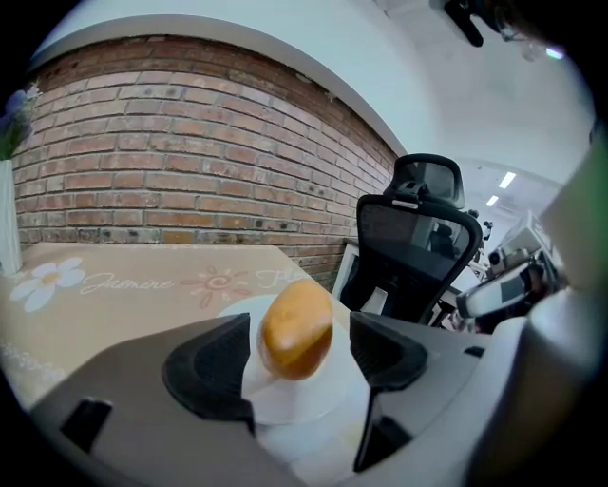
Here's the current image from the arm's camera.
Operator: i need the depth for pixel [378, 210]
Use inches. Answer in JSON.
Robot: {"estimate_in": 22.2}
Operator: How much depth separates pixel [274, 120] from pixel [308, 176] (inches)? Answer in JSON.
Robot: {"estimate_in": 6.6}
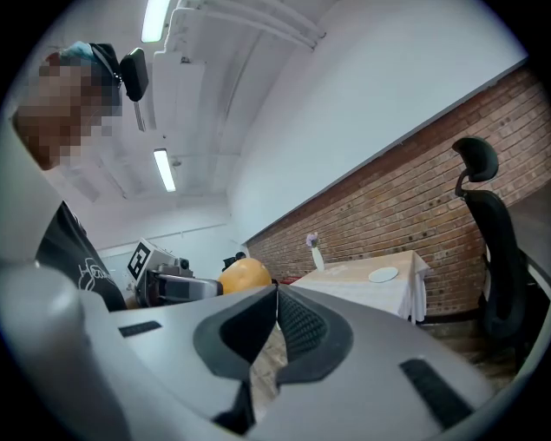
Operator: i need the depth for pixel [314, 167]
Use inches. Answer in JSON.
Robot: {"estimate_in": 47.8}
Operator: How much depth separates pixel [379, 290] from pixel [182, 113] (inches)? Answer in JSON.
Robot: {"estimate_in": 37.3}
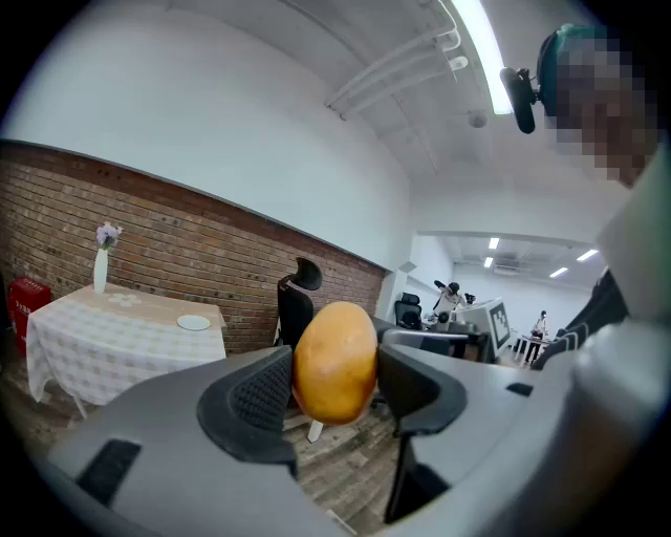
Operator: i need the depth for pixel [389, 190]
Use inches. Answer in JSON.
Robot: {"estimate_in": 86.7}
